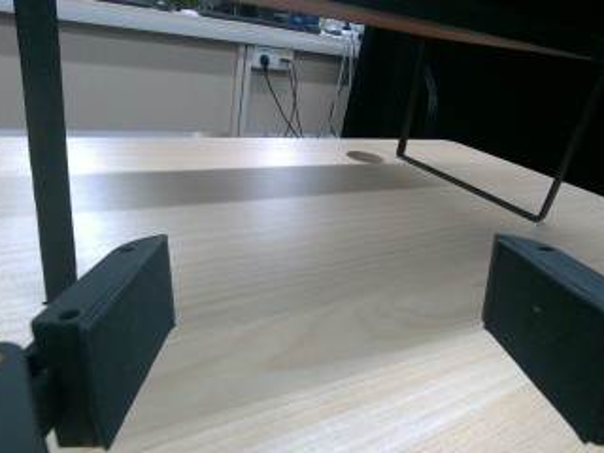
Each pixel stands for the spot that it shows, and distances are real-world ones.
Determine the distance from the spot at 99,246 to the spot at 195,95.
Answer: 136.7 cm
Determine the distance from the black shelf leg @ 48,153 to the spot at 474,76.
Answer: 130.6 cm
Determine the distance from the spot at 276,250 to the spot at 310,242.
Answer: 2.9 cm
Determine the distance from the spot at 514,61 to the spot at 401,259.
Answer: 108.7 cm
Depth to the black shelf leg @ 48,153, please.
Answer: 15.4 cm
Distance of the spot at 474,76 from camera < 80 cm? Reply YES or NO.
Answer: NO
